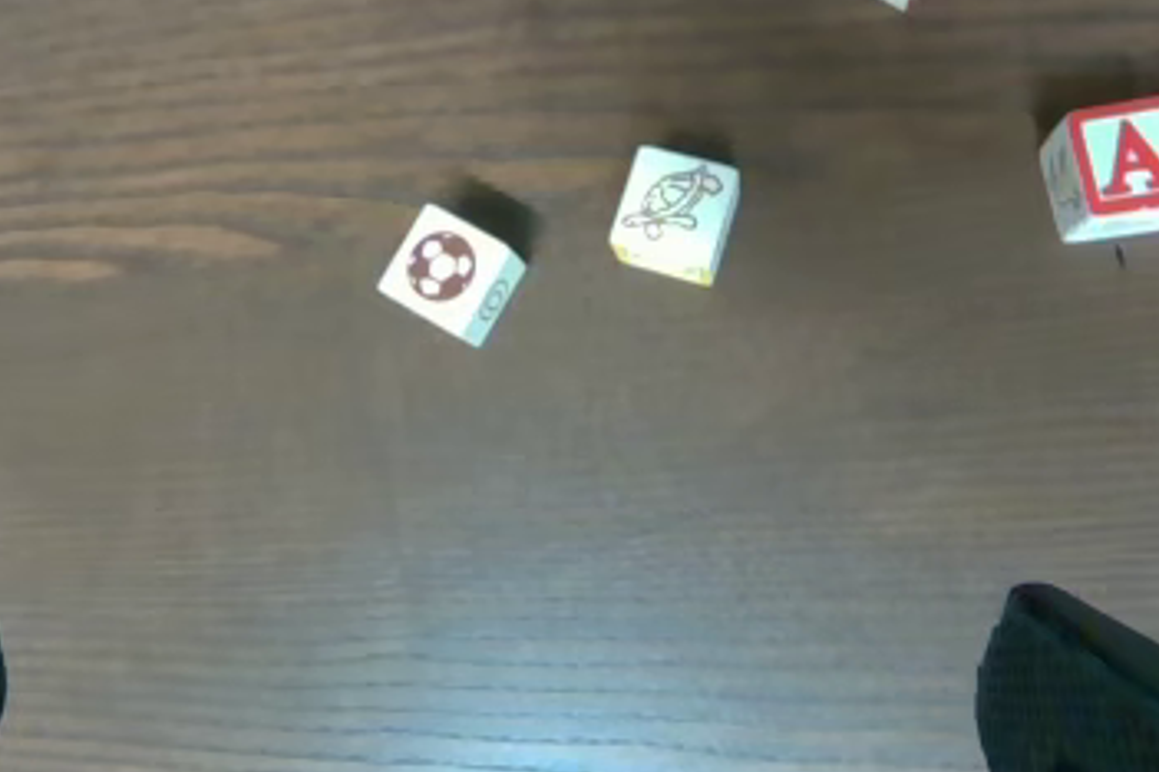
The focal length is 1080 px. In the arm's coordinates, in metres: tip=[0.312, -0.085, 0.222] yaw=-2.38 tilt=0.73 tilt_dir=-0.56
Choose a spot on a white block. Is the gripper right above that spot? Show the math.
White block: at (454, 275)
Going straight down, the gripper lands at: (649, 561)
Offset right in the image ≈ -0.051 m
Offset up in the image ≈ 0.081 m
Image right, in the arm's axes = (cos(yaw), sin(yaw)) = (cos(-2.38), sin(-2.38)) = (-0.724, -0.690)
Image up, in the arm's axes = (-sin(yaw), cos(yaw)) = (0.690, -0.724)
Move = offset right * image right + offset up * image up = -0.051 * (-0.724, -0.690) + 0.081 * (0.690, -0.724) = (0.093, -0.023) m
New position = tip + move = (0.312, -0.085) + (0.093, -0.023) = (0.405, -0.108) m
Length of the move = sqrt(0.093^2 + (-0.023)^2) = 0.096 m
Lined up (within 0.02 m)? 0.096 >= 0.02, so no
